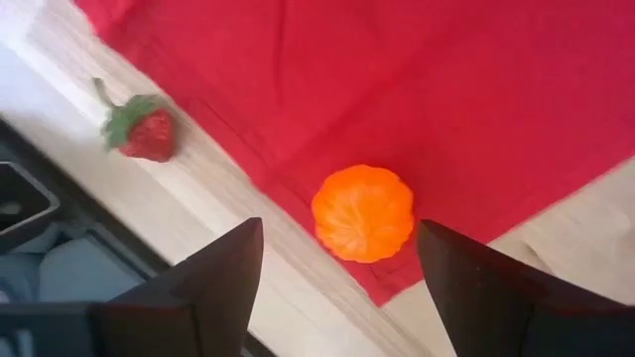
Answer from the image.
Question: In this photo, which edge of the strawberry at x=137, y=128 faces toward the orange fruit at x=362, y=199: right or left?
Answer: right

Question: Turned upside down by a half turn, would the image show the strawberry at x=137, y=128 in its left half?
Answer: no

